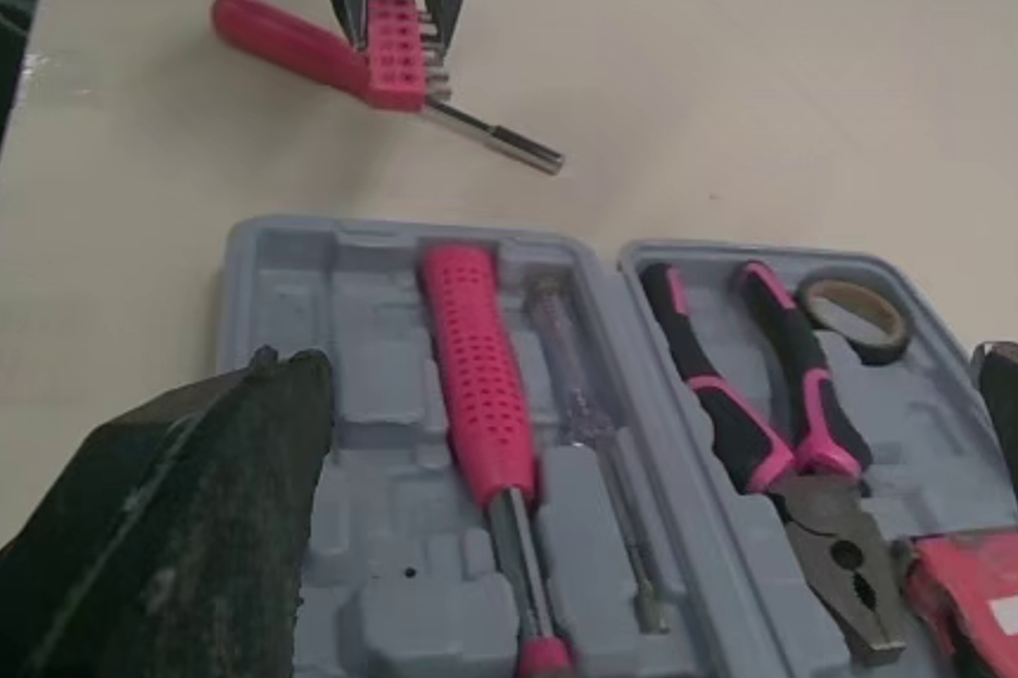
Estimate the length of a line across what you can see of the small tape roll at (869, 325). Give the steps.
Physical size ≈ 4.2 cm
Endpoints: (814, 281), (903, 352)
Size in pixels = √((903 − 814)² + (352 − 281)²) = 114 px
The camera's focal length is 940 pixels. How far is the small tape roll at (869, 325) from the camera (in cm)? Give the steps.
Distance from the camera = focal length × physical size ÷ size in pixels = 940 × 4.2 ÷ 114 = 34.6 cm
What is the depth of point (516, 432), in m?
0.248
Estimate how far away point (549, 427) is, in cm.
26.5
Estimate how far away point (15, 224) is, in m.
0.292
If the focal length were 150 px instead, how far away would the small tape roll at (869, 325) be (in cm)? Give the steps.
Distance from the camera = focal length × physical size ÷ size in pixels = 150 × 4.2 ÷ 114 = 5.5 cm
